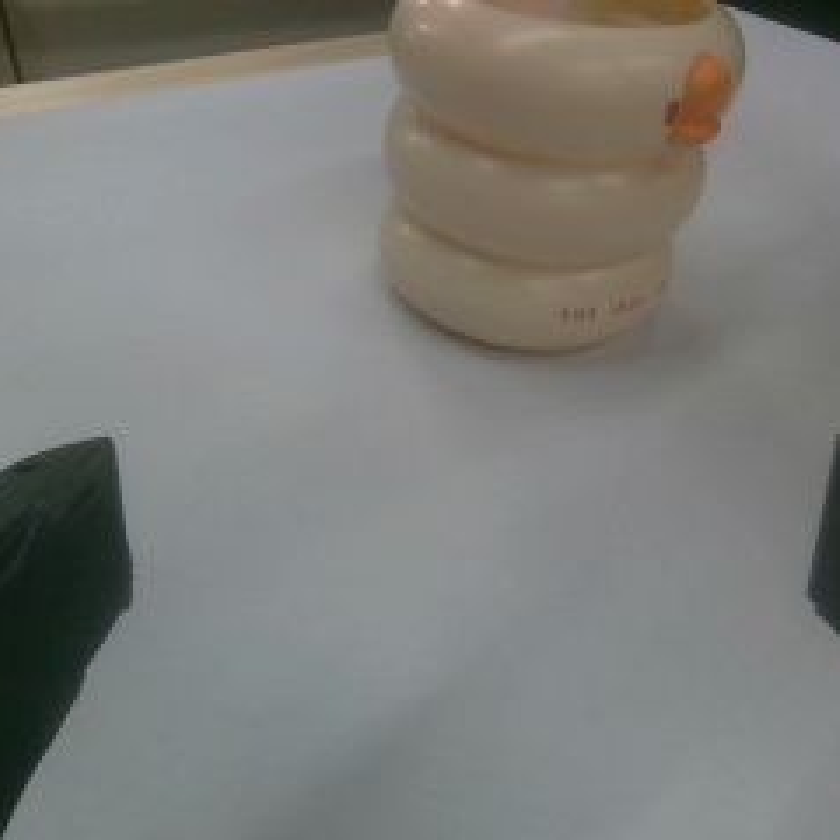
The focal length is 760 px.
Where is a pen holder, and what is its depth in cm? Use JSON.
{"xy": [561, 103], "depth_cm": 19.3}
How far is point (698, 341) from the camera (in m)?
0.26
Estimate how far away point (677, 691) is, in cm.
16.7
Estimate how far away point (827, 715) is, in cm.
16.6
